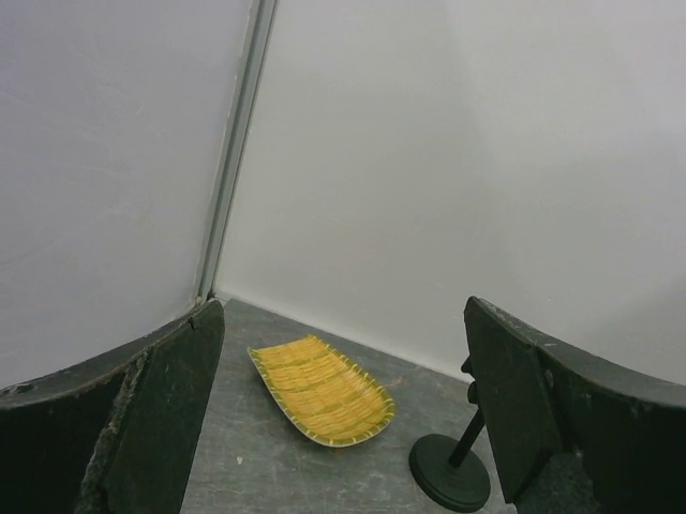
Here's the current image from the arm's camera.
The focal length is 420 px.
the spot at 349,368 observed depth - 0.659 metres
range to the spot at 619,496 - 0.069 metres
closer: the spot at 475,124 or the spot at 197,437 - the spot at 197,437
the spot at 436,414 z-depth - 0.669 metres
